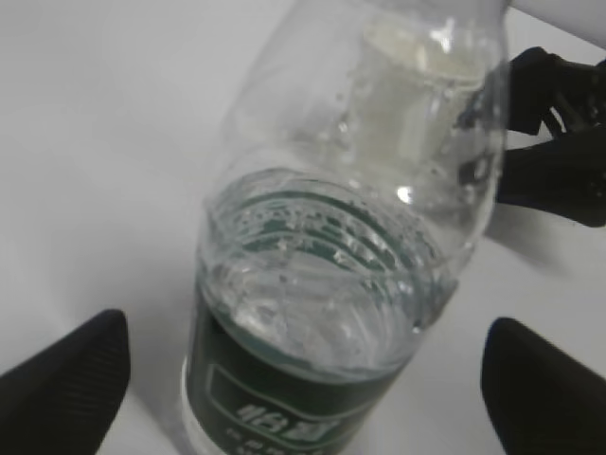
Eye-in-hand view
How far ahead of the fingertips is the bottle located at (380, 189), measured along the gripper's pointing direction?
154mm
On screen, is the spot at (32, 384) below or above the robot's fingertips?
below
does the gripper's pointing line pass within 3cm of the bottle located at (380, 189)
no
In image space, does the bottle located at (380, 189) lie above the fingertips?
yes
